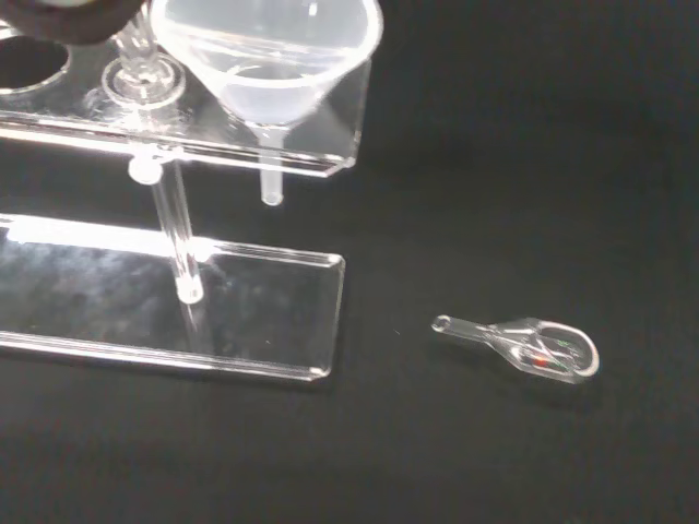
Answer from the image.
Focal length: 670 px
please estimate depth for the spot at x=320, y=132
Give it in cm. -> The depth is 29.2 centimeters.
Tell me how far into the scene the spot at x=286, y=484 sits, measured from the camera. Give it in cm. -> Maybe 38.8 centimeters.
Of the two, the spot at x=101, y=397 and the spot at x=378, y=257, which is closest to the camera? -> It's the spot at x=101, y=397.
Is the spot at x=461, y=366 out past 19 centimeters from the camera? (Y/N) -> Y
Taking 20 centimeters as the threshold, is the spot at x=291, y=400 beyond it from the camera? (Y/N) -> Y
How far back from the lens is the spot at x=297, y=412 (cm)? -> About 41.4 centimeters from the camera.
